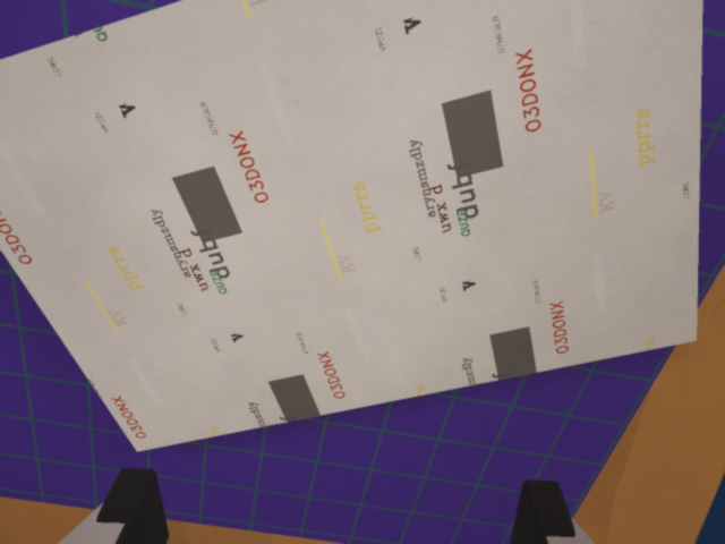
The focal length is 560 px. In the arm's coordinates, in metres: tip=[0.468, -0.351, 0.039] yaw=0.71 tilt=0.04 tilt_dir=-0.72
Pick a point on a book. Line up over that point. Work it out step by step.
Book: pixel (352, 198)
Where the gripper would land: (355, 228)
Error right in the image ≈ -0.001 m
Error up in the image ≈ 0.011 m
Image right, in the arm's axes = (cos(yaw), sin(yaw)) = (cos(0.71), sin(0.71)) = (0.758, 0.652)
Image up, in the arm's axes = (-sin(yaw), cos(yaw)) = (-0.652, 0.758)
Move = error right * image right + error up * image up = -0.001 * (0.758, 0.652) + 0.011 * (-0.652, 0.758) = (-0.008, 0.008) m
Target = tip + move = (0.468, -0.351) + (-0.008, 0.008) = (0.460, -0.343) m
Distance to move = sqrt((-0.008)^2 + 0.008^2) = 0.011 m
Lined up before the move (within 0.02 m)? 0.011 < 0.02, so yes
